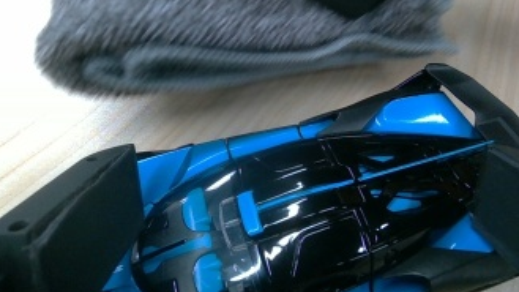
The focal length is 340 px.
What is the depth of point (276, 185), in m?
0.089
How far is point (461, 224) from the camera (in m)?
0.092
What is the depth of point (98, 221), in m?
0.067
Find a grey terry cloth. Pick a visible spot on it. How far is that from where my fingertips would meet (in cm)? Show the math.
Where the fingertips would meet: pixel (302, 158), depth ≈ 11.4 cm
Grey terry cloth: pixel (179, 18), depth ≈ 11.1 cm
Forward = object depth - fingertip depth = 11.1 - 11.4 = -0.3 cm
Right of the fingertips ≈ -4.0 cm
Down from the fingertips ≈ -4.6 cm
Total distance = √(forward² + right² + down²) = √((-0.3)² + (-4.0)² + (-4.6)²) = 6.1 cm
